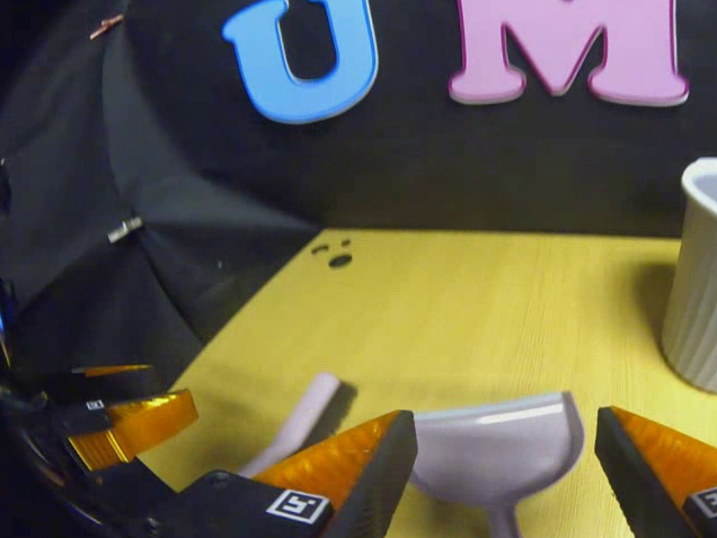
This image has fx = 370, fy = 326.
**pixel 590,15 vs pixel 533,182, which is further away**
pixel 533,182

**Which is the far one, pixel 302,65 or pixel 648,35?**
pixel 302,65

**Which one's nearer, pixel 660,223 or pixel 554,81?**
pixel 554,81

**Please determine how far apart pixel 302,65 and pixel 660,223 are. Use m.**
0.628

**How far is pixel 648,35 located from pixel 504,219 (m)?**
0.392

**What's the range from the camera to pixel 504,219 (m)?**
0.542

